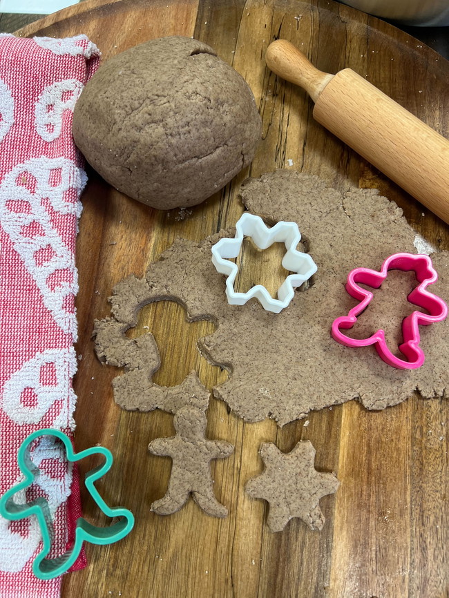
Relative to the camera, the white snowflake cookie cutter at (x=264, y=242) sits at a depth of 43 centimeters.
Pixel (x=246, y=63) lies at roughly 46 centimeters from the camera.
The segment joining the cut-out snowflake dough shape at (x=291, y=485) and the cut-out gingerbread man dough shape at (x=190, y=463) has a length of 7 centimeters.
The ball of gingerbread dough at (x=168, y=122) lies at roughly 38 centimeters from the camera.
